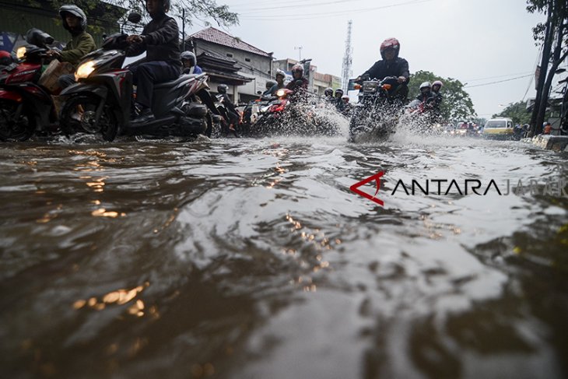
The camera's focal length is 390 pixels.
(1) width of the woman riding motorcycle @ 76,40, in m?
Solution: 0.574 meters
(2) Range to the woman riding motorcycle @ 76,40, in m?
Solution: 4.907 meters
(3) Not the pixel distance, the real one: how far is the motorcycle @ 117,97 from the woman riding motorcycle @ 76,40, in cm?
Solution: 100.2 centimeters
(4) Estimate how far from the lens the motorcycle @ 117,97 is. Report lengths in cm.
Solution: 466.9 centimeters
